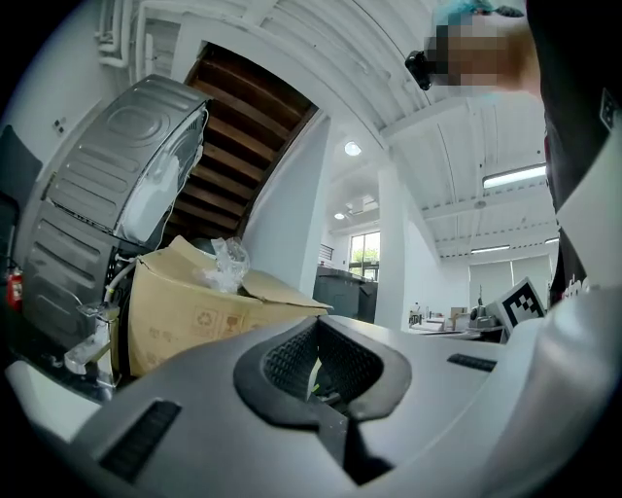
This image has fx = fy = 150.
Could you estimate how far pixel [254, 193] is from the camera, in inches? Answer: 66.4 in
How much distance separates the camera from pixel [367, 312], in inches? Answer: 52.4 in
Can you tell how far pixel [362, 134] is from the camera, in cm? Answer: 123.5 cm
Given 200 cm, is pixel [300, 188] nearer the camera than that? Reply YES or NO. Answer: YES
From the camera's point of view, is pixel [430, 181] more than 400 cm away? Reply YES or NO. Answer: NO
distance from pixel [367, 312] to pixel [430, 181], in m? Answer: 2.234 m
